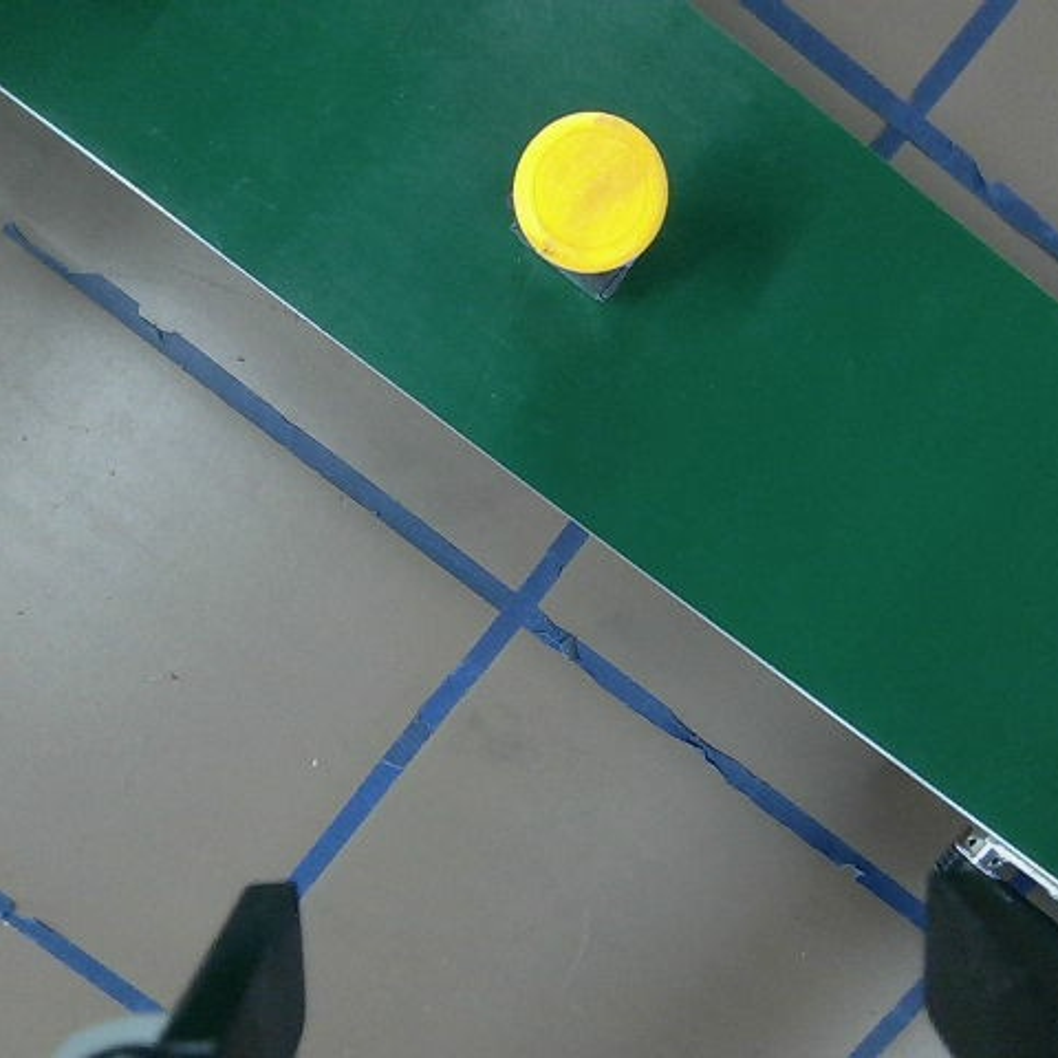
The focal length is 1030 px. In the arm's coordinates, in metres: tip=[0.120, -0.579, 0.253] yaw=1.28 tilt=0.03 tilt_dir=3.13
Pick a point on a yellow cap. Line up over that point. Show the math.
Yellow cap: pixel (587, 186)
Where the gripper would land: (568, 619)
Error right in the image ≈ 0.003 m
Error up in the image ≈ 0.136 m
Image right, in the arm's axes = (cos(yaw), sin(yaw)) = (cos(1.28), sin(1.28)) = (0.287, 0.958)
Image up, in the arm's axes = (-sin(yaw), cos(yaw)) = (-0.958, 0.287)
Move = error right × image right + error up × image up = 0.003 × (0.287, 0.958) + 0.136 × (-0.958, 0.287) = (-0.129, 0.042) m
Target = tip + move = (0.120, -0.579) + (-0.129, 0.042) = (-0.009, -0.537) m
Distance to move = √((-0.129)² + 0.042²) = 0.136 m
Lined up before the move (within 0.02 m)? 0.136 ≥ 0.02, so no
